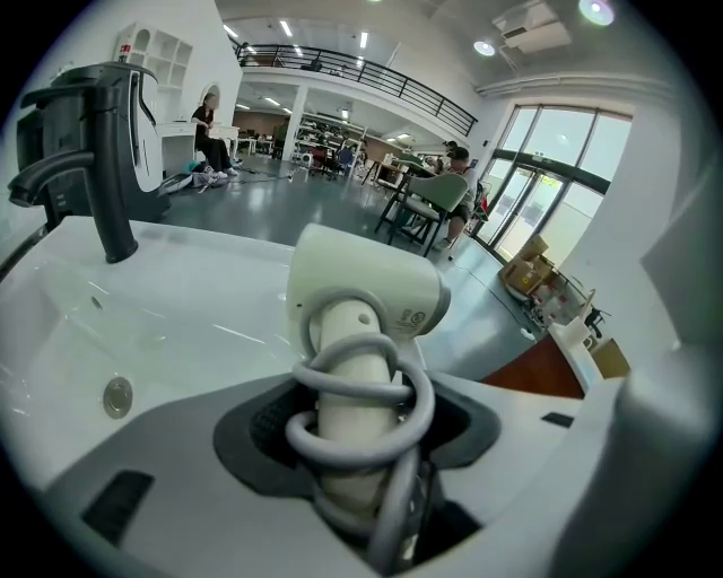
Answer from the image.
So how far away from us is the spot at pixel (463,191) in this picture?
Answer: It's 1.1 metres away.
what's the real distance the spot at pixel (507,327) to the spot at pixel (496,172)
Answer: ~4.6 metres
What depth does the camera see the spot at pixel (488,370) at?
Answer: The depth is 0.8 metres.
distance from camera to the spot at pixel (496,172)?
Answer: About 3.3 metres from the camera.
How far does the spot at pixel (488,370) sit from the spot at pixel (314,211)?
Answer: About 2.0 metres apart.
